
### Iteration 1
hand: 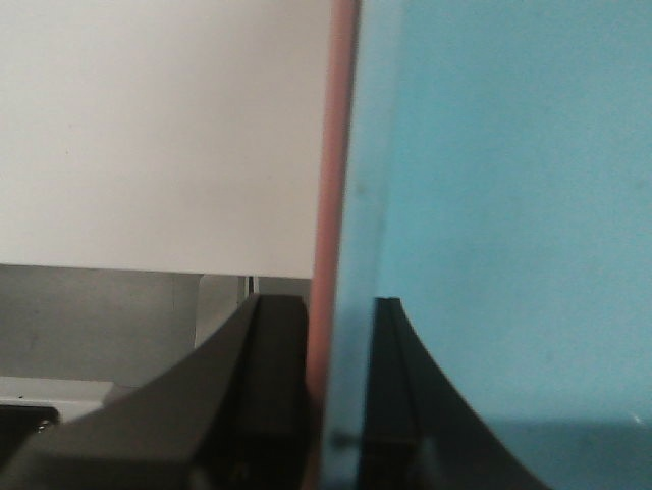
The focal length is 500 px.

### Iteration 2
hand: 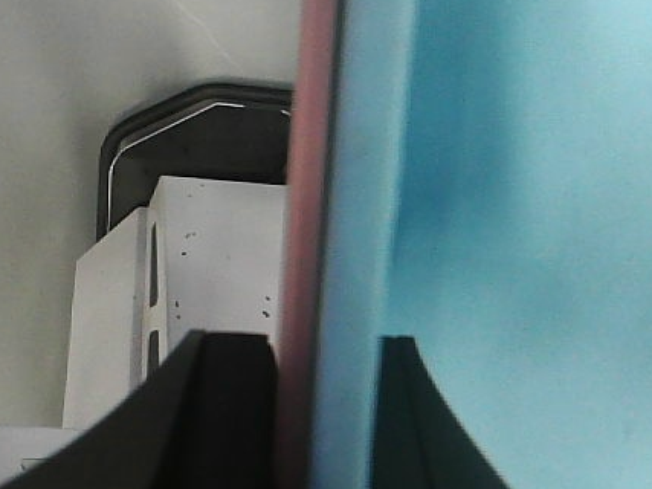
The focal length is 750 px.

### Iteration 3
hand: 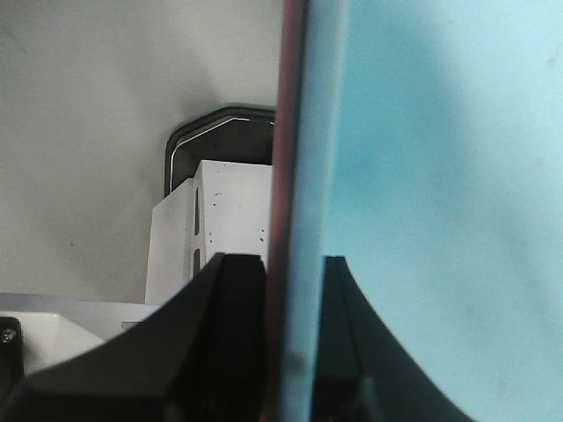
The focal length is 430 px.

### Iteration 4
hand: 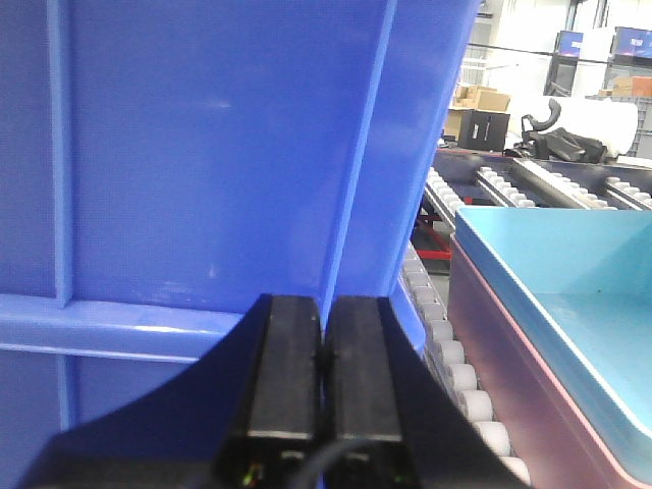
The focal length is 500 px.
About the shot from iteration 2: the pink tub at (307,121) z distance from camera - 97 millimeters.
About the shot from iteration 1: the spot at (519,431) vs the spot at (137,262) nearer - The spot at (519,431).
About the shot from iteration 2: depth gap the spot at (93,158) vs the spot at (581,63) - 794 millimeters.
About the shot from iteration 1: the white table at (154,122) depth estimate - 261 millimeters.
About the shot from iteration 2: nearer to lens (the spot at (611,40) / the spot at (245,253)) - The spot at (611,40).
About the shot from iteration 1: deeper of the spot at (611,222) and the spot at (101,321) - The spot at (101,321).
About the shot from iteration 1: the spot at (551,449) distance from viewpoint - 193 millimeters.
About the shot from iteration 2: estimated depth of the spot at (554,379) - 191 millimeters.
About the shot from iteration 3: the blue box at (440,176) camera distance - 183 millimeters.
